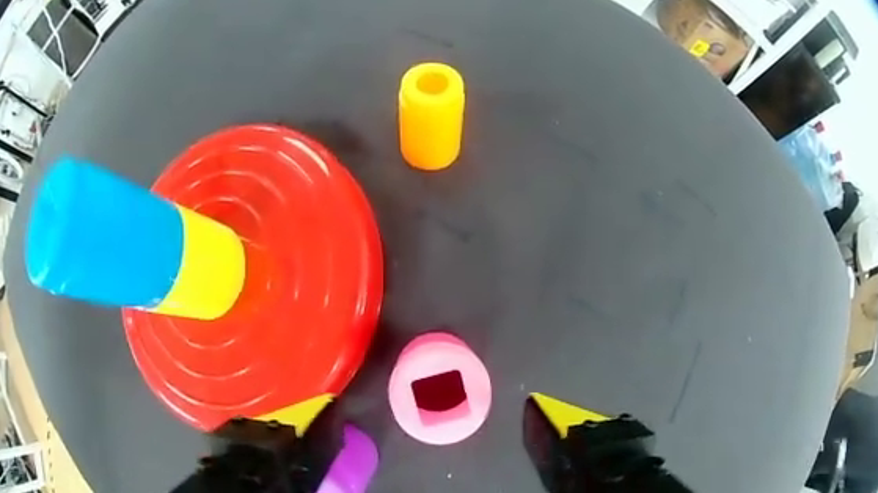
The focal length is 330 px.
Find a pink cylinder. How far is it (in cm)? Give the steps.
Location: (439, 385)
Edges: (388, 388), (490, 388)
Size in pixels = 490 - 388 = 102 px
Physical size ≈ 3.4 cm
Distance from the camera = focal length * physical size / size in pixels = 330 * 3.4 / 102 = 11.0 cm
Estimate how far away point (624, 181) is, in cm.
17.5
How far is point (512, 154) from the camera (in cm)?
17.3
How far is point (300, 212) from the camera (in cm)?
13.9
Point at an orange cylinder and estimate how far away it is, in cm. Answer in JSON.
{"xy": [431, 91], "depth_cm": 12.7}
